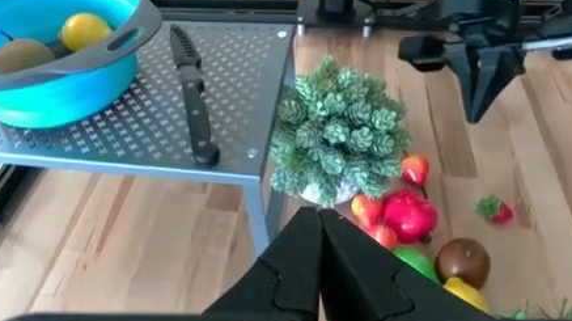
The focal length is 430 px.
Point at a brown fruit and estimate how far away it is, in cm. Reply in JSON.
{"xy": [462, 261], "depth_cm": 38.4}
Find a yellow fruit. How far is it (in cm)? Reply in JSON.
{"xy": [84, 30], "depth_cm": 40.8}
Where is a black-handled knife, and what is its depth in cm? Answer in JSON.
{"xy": [186, 56], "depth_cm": 42.5}
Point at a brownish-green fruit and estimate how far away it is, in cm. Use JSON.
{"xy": [22, 54], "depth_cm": 36.6}
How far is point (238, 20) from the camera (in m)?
0.715
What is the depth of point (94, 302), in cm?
40.7
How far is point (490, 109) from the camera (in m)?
0.554
